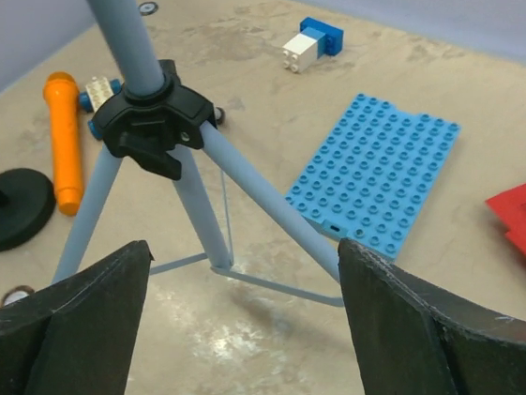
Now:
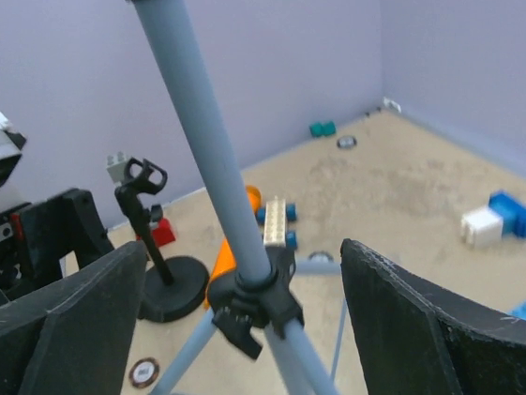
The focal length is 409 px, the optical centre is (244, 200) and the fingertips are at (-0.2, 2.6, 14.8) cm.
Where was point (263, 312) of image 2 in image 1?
[172, 123]
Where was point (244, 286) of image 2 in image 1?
[143, 101]
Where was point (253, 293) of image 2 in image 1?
[155, 104]
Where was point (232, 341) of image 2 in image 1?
[151, 165]
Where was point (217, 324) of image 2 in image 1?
[126, 151]
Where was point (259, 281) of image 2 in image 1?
[157, 91]
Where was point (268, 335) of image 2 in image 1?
[182, 151]
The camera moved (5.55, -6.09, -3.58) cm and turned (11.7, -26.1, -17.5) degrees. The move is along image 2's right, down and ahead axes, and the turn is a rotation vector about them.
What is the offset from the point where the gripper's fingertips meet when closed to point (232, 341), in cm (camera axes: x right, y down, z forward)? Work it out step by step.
Match in image 1: (151, 165)
Lens distortion: small
Without the rotation = (151, 165) rotated by (-11.7, 26.1, 17.5) degrees = (340, 251)
Disparity in x = 340 - 232 = 108 px
Pixels from centre = 340 - 244 = 96 px
Depth = (focal length * move right - pixels from centre * move ahead) / disparity = (409 * 5.55 - 96 * (-3.58)) / 108 = (2269.95 - (-343.68)) / 108 = 2613.63 / 108 = 24.2 cm
Right of the camera = (x - centre x) * depth / focal length = (232 - 244) * 24.2 / 409 = -0.7 cm
Down from the camera = (y - centre y) * depth / focal length = (341 - 200) * 24.2 / 409 = 8.3 cm
From the fingertips = (right, down, depth) - fingertips = (-0.7, 8.3, 24.2) - (-0.2, 2.6, 14.8) = (-0.5, 5.7, 9.4) cm
Would closing now pinch that exact spot? no
